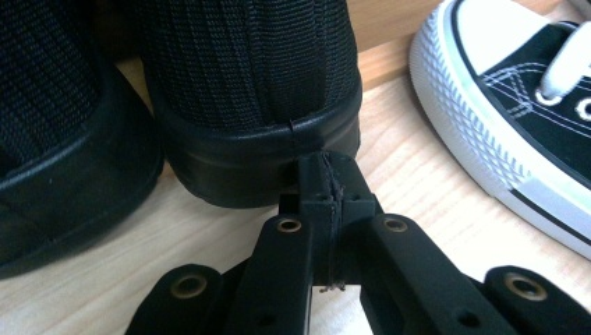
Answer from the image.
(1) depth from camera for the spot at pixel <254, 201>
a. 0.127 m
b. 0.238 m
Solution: a. 0.127 m
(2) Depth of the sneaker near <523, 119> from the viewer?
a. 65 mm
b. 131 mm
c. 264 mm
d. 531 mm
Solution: b. 131 mm
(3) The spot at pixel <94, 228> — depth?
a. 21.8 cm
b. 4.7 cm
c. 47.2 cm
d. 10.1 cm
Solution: d. 10.1 cm
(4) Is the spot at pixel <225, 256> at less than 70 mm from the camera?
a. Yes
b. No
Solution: b. No
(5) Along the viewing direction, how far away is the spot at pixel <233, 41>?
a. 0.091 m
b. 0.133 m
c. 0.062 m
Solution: a. 0.091 m
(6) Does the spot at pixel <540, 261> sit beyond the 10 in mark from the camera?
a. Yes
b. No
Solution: b. No
